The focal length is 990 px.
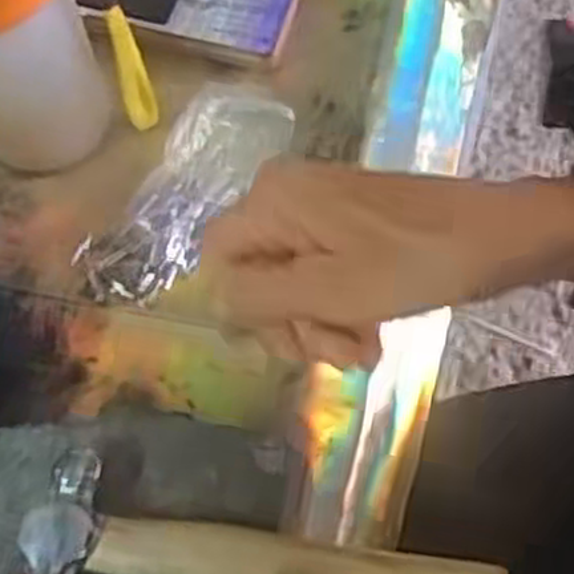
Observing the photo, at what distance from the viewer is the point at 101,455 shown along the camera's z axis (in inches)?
13.36

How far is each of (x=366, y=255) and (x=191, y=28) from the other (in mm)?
212

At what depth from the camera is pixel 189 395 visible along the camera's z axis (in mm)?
411

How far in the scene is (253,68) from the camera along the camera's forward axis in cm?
47.2

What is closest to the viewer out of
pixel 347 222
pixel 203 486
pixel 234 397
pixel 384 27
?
pixel 347 222

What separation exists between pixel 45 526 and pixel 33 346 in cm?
12.1

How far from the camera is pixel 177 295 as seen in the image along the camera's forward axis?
1.412ft

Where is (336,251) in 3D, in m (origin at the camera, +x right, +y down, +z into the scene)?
(0.016, -0.011, 0.306)

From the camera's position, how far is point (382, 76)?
46.7 centimetres

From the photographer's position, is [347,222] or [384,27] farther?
[384,27]

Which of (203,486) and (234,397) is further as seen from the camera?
(234,397)

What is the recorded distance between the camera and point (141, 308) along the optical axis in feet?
1.41

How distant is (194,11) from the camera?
473 millimetres

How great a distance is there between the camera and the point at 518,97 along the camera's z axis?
111.3 cm

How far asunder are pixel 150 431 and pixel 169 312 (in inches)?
3.61

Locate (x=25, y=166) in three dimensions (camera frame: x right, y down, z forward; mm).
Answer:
(-117, -54, 456)

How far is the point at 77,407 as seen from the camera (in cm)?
41.0

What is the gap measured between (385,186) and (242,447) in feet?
0.34

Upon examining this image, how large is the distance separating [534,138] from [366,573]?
846 mm

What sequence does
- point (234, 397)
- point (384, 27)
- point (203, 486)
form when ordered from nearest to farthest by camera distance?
point (203, 486) < point (234, 397) < point (384, 27)

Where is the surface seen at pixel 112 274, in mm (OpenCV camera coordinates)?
(-75, -5, 437)

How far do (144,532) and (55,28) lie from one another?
20.2 cm

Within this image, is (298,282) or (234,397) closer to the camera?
(298,282)
